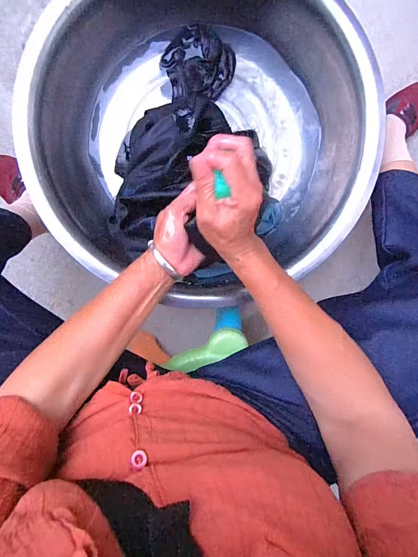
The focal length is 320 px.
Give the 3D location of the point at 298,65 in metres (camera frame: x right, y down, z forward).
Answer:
(0.161, -0.390, 0.551)

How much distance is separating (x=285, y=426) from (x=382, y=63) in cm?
73.4

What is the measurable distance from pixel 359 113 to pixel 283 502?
20.90 inches

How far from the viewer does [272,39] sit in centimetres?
54.0

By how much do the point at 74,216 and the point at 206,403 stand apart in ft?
1.164

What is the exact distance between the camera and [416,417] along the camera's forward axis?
1.308 feet

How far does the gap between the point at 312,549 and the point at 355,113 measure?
0.551 m

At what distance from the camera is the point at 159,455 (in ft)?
0.851

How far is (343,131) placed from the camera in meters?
0.535

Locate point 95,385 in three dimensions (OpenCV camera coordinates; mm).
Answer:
(-117, 105, 336)

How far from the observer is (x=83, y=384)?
12.68 inches

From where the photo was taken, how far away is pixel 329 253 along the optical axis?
20.15 inches

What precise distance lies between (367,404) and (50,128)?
56.7 centimetres

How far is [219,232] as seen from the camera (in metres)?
0.315

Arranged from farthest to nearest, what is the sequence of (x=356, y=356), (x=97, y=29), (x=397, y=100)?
(x=397, y=100) > (x=97, y=29) > (x=356, y=356)

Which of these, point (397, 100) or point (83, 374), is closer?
point (83, 374)

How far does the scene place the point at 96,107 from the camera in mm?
562

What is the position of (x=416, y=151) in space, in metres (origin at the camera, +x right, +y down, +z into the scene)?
(0.433, -0.272, 0.673)

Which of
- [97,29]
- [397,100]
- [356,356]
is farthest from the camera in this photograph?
[397,100]

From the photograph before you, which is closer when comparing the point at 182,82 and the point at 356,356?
the point at 356,356

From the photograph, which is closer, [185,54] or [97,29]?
[97,29]

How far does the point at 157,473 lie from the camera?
0.794 feet

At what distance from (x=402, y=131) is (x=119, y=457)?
66.2cm
